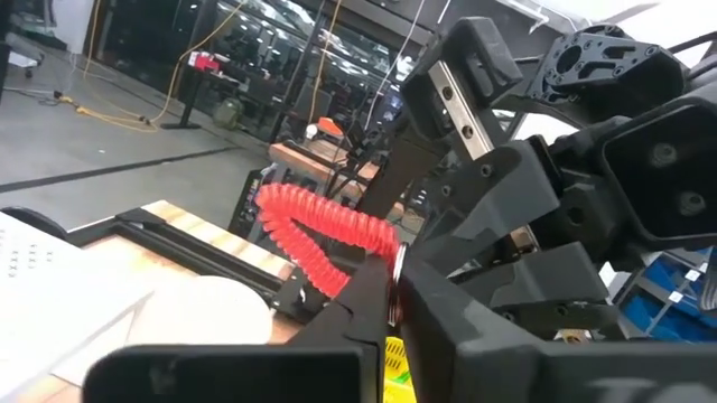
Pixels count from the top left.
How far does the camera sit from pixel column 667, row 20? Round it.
about 325 cm
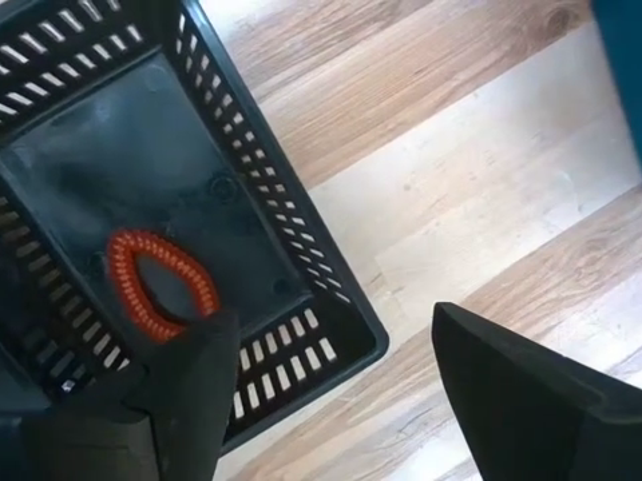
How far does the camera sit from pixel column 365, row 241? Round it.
about 21 cm
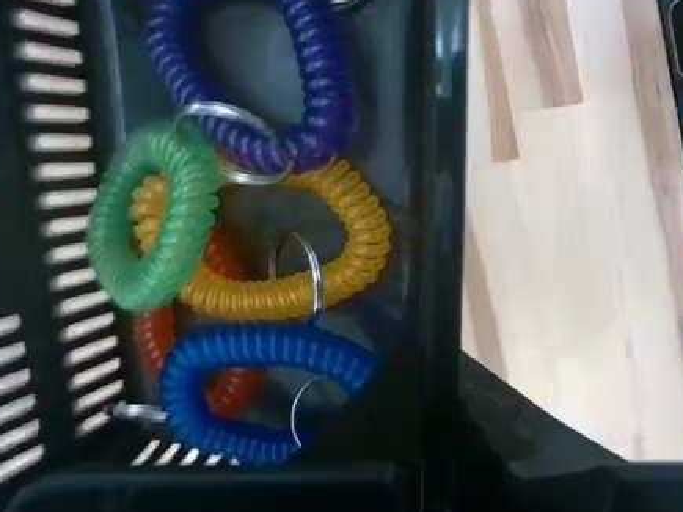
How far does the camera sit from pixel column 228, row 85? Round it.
about 12 cm
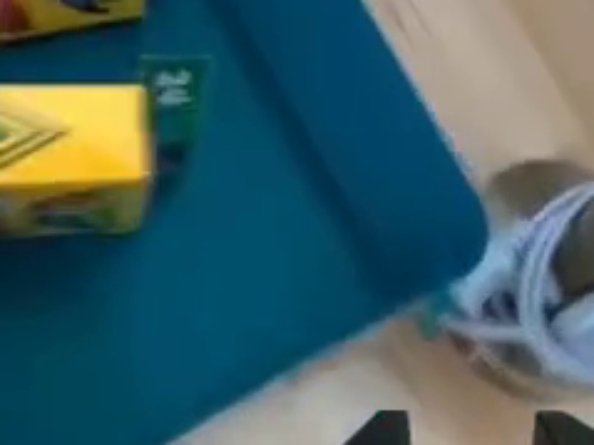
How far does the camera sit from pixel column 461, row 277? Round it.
about 25 cm
